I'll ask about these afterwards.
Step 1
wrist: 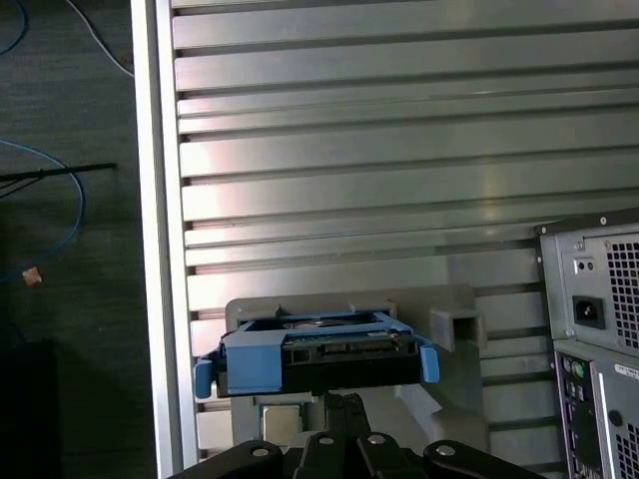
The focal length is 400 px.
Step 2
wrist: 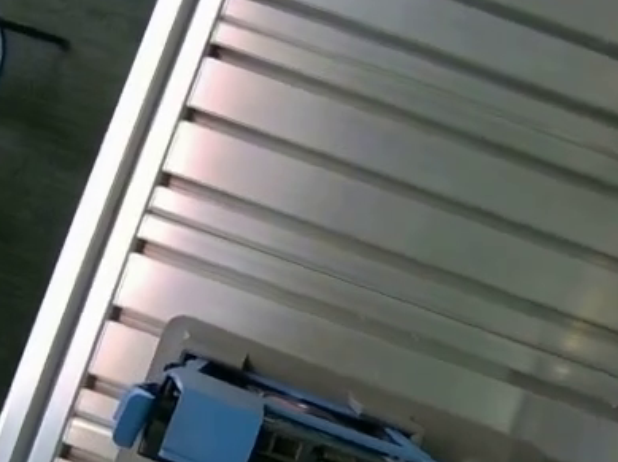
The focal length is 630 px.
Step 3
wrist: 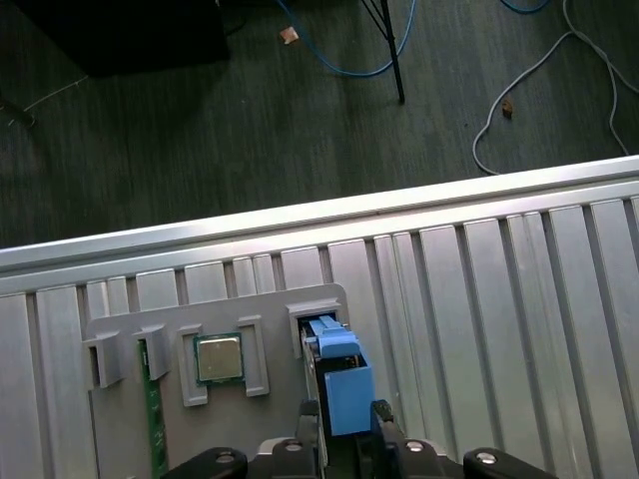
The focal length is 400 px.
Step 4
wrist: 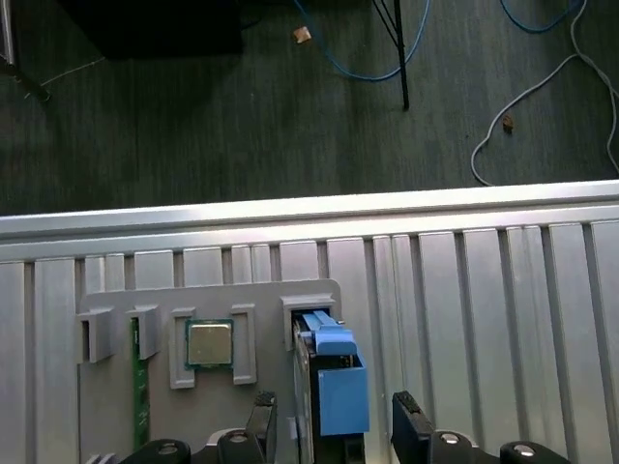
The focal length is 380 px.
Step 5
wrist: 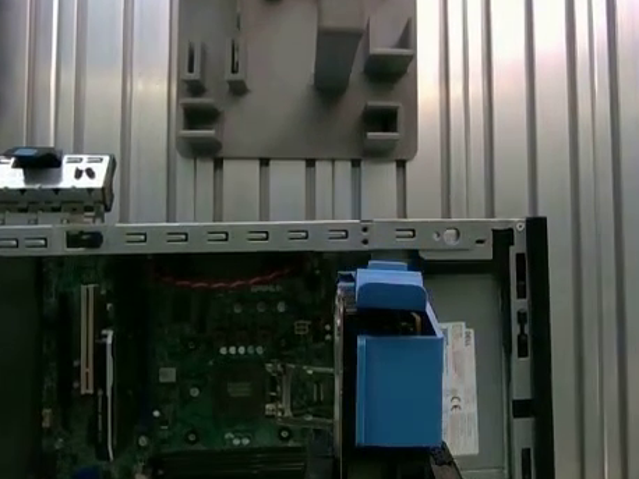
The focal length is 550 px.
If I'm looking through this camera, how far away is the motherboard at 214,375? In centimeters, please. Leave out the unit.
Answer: 45.9
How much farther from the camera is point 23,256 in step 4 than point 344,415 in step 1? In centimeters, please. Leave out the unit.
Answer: 16.4
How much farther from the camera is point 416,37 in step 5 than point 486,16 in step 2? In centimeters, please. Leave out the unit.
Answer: 10.7
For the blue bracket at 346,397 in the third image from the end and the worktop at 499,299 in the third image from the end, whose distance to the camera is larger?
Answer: worktop
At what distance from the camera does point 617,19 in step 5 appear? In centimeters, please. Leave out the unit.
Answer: 48.9
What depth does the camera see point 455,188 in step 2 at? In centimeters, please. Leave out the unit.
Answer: 35.9
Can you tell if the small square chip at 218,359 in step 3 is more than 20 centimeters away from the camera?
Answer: yes
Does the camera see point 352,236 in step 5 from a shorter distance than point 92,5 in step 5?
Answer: yes
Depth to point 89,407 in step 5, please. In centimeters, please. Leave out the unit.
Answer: 45.5
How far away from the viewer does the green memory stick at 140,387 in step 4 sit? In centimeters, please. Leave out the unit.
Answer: 27.9
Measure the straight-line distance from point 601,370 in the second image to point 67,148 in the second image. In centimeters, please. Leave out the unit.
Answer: 103.7
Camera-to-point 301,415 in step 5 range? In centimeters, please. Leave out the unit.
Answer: 45.7
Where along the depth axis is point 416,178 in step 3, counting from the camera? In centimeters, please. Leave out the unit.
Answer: 117.5
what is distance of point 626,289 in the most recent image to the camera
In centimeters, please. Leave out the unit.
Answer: 48.2
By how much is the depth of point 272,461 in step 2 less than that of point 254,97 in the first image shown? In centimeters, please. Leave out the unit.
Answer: 17.0
